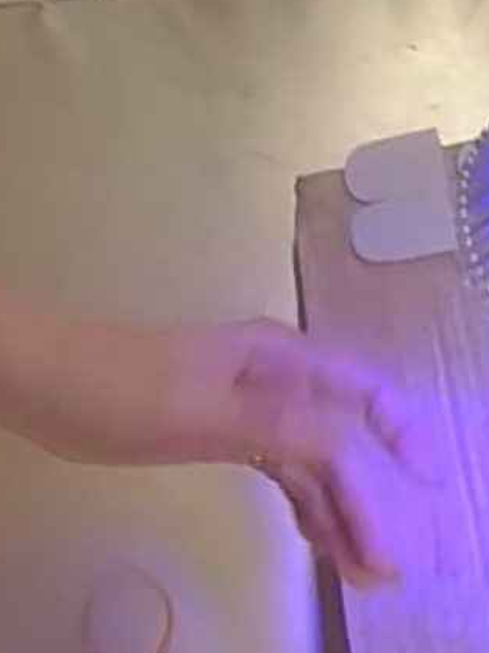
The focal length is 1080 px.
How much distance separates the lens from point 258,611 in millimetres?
452

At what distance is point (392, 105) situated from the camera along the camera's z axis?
533 mm

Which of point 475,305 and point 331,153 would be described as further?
point 331,153

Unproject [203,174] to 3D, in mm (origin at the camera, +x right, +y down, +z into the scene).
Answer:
(-20, -75, 528)

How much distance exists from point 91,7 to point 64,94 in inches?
2.21

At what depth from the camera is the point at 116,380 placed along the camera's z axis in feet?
1.134

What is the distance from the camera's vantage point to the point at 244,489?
0.458 metres

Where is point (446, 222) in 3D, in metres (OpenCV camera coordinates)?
(0.092, -0.048, 0.485)

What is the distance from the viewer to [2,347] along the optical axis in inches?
14.65

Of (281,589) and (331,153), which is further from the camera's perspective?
(331,153)

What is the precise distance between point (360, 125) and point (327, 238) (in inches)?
2.57

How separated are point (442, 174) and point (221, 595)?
21.3cm

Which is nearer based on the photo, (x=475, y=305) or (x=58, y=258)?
(x=475, y=305)

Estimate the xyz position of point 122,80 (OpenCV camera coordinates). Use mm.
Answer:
(-61, -124, 540)

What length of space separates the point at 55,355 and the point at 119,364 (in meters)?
0.025

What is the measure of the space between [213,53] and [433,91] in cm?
11.5

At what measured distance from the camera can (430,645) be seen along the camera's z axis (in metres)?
0.416

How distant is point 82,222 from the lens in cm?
52.0

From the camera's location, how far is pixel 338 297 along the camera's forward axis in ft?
1.620

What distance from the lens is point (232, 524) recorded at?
18.07 inches

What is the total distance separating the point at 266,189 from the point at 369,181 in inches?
2.04
